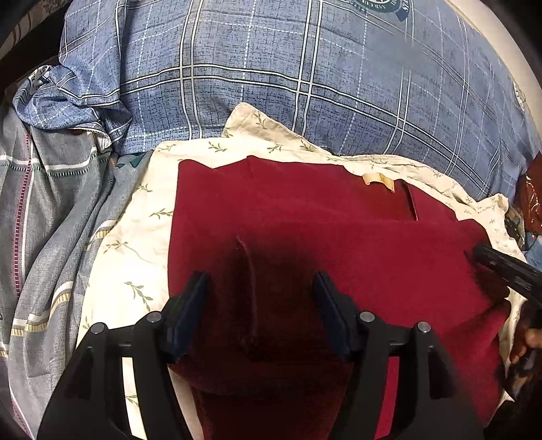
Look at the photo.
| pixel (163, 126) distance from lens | 239 millimeters. |
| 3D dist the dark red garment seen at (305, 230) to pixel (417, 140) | 264 millimeters. |
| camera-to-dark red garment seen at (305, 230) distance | 135 millimeters. |
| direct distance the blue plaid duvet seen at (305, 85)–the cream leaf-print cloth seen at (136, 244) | 244 millimeters. |
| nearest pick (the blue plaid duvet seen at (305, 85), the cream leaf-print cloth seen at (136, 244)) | The cream leaf-print cloth. |
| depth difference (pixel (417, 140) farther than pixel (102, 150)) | 34 millimeters. |
